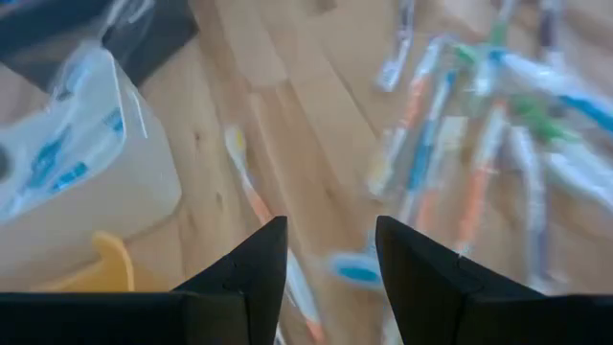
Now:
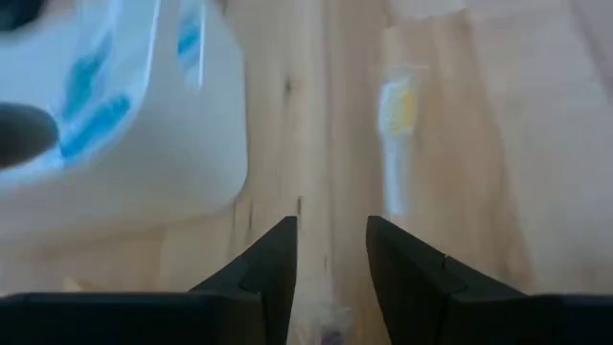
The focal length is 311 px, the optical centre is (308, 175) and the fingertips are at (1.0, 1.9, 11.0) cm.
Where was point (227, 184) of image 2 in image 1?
[168, 200]
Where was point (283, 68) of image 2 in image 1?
[191, 125]
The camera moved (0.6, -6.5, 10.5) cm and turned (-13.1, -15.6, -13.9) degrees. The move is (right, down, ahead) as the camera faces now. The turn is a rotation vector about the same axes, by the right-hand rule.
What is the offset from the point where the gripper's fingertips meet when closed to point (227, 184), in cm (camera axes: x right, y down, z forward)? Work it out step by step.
Match in image 1: (168, 200)
Lens distortion: small
With the camera's turn undone = (168, 200) rotated by (13.1, 15.6, 13.9) degrees = (265, 107)
Disparity in y = 107 - 184 = -77 px
Pixels from centre = 107 - 175 = -68 px
Depth = (focal length · move down - pixels from centre · move ahead) / disparity = (311 · (-6.5) - (-68) · 10.5) / (-77) = (-2021.5 - (-714)) / (-77) = -1307.5 / (-77) = 17.0 cm
Right of the camera = (x - centre x) · depth / focal length = (227 - 308) · 17.0 / 311 = -4.4 cm
Down from the camera = (y - centre y) · depth / focal length = (184 - 175) · 17.0 / 311 = 0.5 cm
From the fingertips = (right, down, depth) - fingertips = (-4.4, 0.5, 17.0) - (1.0, 1.9, 11.0) = (-5.4, -1.4, 6.0) cm
Between the fingers? no
